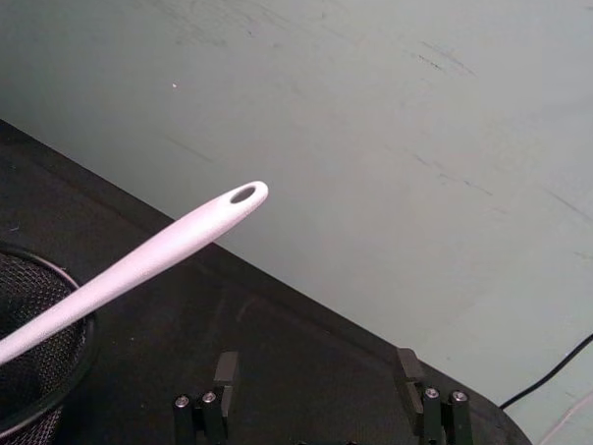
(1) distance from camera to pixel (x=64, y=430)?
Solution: approx. 21.6 centimetres
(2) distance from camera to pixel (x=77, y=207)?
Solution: approx. 34.3 centimetres
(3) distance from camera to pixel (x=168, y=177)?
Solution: approx. 72.5 centimetres
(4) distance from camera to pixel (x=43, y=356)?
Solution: approx. 17.6 centimetres
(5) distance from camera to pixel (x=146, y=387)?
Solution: approx. 25.6 centimetres
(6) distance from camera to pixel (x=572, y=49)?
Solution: approx. 53.8 centimetres
